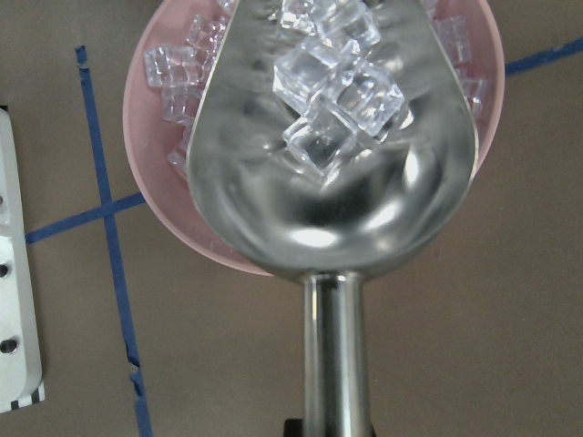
Question: Which lies at the greater depth: the spot at pixel column 196, row 285 or the spot at pixel column 70, row 16?
Answer: The spot at pixel column 70, row 16 is the more distant one.

Question: From where this photo was taken, how far away is the spot at pixel column 394, row 35? [cm]
Answer: About 15.8 cm.

Question: Compared with the spot at pixel column 366, row 244, is the spot at pixel column 54, row 381 closer to the camera? Reply YES or NO.
Answer: NO

Question: Tell me the distance from the viewpoint to the spot at pixel column 142, row 218. [cm]
Answer: 33.6 cm.

